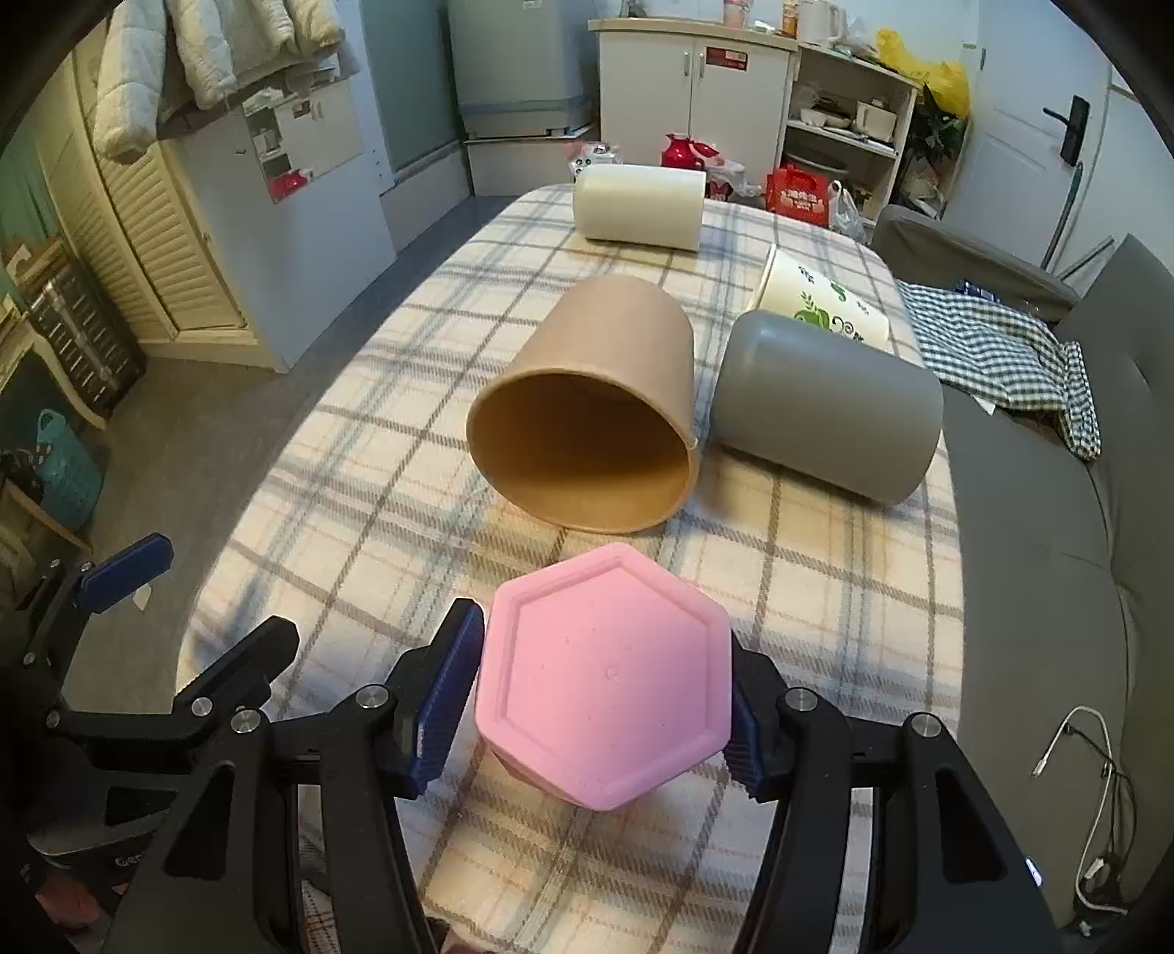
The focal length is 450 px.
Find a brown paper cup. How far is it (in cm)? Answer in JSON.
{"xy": [587, 433], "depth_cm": 22.6}
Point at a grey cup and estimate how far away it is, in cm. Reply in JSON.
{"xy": [829, 411], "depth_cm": 16.7}
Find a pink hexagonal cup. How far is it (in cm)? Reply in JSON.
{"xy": [605, 675], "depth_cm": 8.0}
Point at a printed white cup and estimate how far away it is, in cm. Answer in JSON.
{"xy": [822, 301], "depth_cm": 20.5}
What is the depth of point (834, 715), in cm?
6.6
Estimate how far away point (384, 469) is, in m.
0.22
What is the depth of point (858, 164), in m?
1.26
